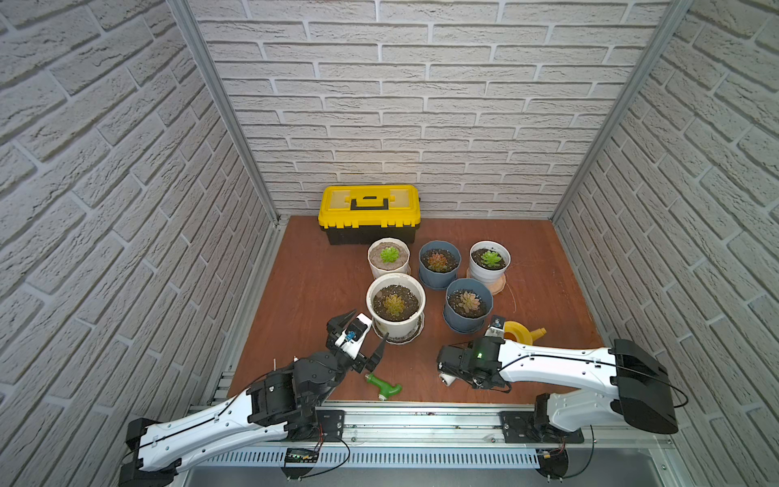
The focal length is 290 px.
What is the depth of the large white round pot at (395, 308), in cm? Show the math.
Real span ≈ 22.6 cm
Opposite edges: (395, 271), (395, 344)
Span in pixels = 344 - 271 = 73 px
Distance = focal length · real span / span in pixels = 290 · 22.6 / 73 = 89.8 cm
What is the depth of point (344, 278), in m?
1.044
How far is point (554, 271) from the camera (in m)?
1.071
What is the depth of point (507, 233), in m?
1.191
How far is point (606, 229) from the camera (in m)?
0.960
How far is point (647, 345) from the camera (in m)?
0.801
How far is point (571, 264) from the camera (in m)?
1.162
